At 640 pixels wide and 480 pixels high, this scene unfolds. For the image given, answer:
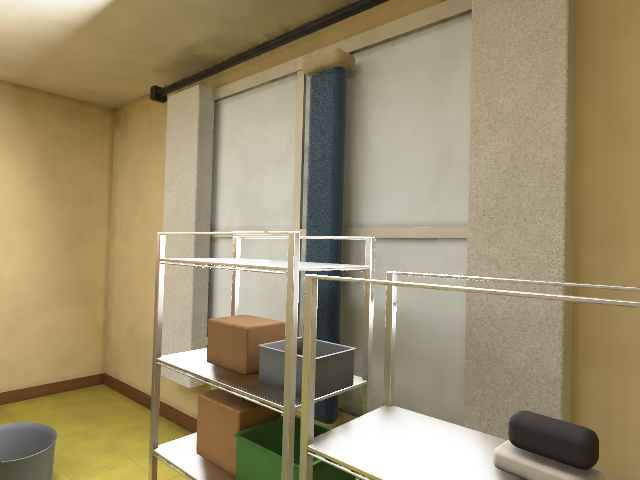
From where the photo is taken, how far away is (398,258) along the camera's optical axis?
80.81 inches

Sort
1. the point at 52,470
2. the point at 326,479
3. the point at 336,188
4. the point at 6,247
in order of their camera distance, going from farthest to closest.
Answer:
the point at 6,247
the point at 52,470
the point at 336,188
the point at 326,479

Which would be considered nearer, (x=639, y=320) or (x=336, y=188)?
(x=639, y=320)

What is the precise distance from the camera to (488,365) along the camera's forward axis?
159.9 centimetres

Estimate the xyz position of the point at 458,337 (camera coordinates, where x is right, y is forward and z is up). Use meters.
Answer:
(0.591, 1.844, -0.416)

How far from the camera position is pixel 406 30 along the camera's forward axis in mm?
2031

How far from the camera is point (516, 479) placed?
99.2 cm

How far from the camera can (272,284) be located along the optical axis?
2633mm

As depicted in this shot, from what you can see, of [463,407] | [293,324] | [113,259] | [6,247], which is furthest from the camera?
[113,259]

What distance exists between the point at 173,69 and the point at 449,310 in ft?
8.886

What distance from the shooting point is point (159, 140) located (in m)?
3.661

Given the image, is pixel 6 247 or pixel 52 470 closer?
pixel 52 470

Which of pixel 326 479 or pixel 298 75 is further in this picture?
pixel 298 75

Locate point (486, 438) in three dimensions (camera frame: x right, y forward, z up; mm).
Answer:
(466, 1208, -555)

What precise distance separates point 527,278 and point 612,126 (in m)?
0.613

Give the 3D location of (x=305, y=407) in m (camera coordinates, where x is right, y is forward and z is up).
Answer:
(-0.038, 1.139, -0.442)

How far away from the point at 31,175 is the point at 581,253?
4131 mm

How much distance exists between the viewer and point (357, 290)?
86.85 inches

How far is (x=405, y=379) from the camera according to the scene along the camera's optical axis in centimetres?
200.6

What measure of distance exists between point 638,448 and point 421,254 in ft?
3.342

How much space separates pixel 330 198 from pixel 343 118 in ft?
1.331

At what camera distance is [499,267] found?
158.4cm

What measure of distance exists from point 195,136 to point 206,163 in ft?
0.637
